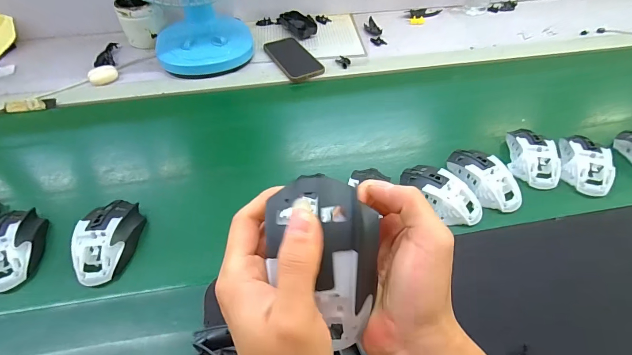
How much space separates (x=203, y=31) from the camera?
0.690 meters

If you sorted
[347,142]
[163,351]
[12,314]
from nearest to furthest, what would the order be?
[163,351], [12,314], [347,142]

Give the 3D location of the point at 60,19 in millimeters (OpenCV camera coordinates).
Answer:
(-847, -523, 1108)

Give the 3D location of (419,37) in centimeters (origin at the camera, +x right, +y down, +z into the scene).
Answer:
(23.9, -32.4, 77.5)

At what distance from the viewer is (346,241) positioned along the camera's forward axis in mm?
191

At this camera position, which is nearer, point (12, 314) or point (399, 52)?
point (12, 314)

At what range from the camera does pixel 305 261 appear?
0.176 metres

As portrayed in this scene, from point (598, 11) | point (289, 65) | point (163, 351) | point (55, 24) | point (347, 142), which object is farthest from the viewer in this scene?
point (55, 24)

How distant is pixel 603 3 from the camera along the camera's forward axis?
2.895 ft

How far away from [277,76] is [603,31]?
756mm

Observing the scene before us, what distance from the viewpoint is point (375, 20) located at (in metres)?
0.838

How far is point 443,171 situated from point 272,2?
2.058 feet

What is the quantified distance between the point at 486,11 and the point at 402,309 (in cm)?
92.4

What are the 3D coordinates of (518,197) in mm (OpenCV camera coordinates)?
(276, 27, 457)

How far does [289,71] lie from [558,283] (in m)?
0.563

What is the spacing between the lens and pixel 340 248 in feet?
0.623

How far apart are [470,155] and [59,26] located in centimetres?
134.0

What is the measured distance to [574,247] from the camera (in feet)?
1.294

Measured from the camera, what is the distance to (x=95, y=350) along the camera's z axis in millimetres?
347

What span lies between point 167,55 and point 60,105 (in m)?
0.220

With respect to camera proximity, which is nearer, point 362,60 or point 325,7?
point 362,60

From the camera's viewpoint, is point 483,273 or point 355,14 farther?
point 355,14

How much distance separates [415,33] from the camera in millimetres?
790
